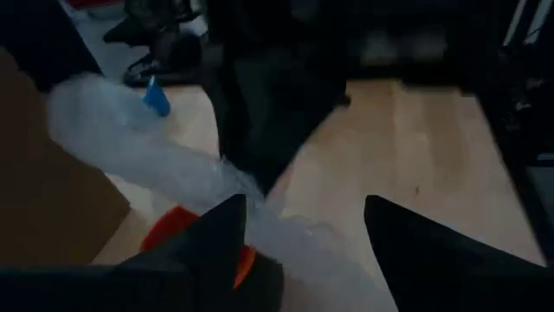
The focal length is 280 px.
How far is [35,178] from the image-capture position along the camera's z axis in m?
0.261

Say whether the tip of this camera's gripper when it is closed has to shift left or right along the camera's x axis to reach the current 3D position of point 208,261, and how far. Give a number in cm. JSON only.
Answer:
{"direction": "left", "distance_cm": 2.7}

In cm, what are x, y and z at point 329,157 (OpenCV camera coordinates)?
(7.0, -0.2, 38.9)

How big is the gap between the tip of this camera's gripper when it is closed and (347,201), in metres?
0.233

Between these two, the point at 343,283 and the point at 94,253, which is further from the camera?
the point at 94,253

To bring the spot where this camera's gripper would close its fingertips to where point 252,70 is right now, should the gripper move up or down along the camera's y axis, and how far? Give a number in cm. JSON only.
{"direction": "up", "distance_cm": 6.1}

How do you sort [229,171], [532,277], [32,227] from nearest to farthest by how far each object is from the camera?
[532,277]
[229,171]
[32,227]

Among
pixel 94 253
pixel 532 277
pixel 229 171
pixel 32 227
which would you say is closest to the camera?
pixel 532 277

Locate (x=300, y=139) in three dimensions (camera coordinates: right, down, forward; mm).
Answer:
(11, -10, 149)

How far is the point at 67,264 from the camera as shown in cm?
29.8

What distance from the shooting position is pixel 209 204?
14.8 cm

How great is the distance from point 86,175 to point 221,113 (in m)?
0.251

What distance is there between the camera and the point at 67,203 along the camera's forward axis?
0.961ft

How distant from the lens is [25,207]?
0.255m

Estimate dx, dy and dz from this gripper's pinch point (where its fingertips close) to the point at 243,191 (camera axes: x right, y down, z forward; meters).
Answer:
(-0.029, -0.002, 0.036)

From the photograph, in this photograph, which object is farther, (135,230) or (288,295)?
(135,230)

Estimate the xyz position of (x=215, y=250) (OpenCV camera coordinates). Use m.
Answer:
(-0.016, 0.023, 0.070)

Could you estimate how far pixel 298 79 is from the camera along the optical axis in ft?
0.436

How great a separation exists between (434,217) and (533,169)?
0.452 feet

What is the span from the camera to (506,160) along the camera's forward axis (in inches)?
13.03

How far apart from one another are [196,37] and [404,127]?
33.1cm

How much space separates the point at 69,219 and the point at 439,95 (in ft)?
1.745

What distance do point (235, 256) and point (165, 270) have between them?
0.129 feet

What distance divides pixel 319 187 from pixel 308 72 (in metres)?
0.237

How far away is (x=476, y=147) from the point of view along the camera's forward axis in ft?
1.162

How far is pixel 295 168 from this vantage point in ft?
1.263

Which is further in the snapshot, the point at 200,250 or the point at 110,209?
the point at 110,209
